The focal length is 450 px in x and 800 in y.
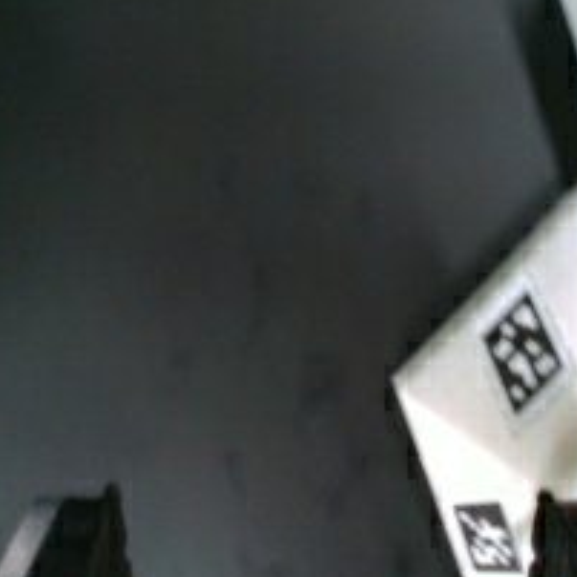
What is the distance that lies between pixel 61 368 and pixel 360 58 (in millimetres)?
139

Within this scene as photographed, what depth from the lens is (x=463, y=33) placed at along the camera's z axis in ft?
0.560

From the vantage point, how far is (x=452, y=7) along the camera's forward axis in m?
0.169

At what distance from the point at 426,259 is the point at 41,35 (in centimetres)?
15.5

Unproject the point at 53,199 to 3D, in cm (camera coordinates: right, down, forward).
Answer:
(-9.2, -2.0, 18.0)

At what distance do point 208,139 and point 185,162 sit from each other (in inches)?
0.41

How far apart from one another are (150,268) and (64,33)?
0.058 meters

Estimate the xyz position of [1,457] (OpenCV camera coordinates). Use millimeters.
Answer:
(-121, 40, 194)

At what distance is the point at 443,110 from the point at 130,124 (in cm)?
12.0

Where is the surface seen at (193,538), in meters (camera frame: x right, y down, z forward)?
(-0.041, 0.061, 0.198)

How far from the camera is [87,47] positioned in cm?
17.3

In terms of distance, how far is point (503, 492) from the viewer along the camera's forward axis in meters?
0.168

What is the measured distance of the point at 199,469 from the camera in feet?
0.637

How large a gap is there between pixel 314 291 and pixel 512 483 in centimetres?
8.4

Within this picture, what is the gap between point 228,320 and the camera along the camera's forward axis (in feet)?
0.609

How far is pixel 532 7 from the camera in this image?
16.9 centimetres

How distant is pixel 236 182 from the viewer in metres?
0.179

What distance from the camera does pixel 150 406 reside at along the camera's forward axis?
7.51 inches
